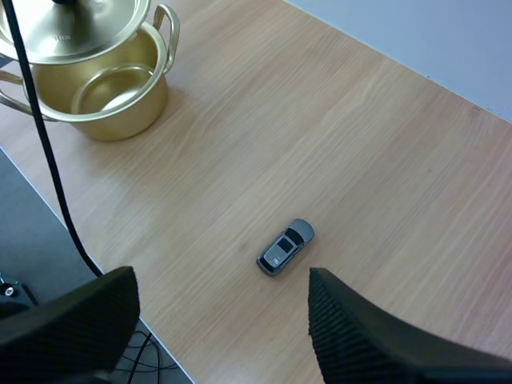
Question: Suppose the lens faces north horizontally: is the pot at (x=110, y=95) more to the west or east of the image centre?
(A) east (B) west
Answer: (B)

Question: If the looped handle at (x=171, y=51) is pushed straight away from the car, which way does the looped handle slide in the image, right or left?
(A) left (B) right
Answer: (A)

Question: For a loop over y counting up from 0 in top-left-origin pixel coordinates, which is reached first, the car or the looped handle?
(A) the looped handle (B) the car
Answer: (A)

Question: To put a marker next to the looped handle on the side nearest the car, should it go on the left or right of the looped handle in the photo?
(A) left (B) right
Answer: (B)

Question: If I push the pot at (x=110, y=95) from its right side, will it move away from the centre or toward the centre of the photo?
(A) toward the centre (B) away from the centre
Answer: (B)

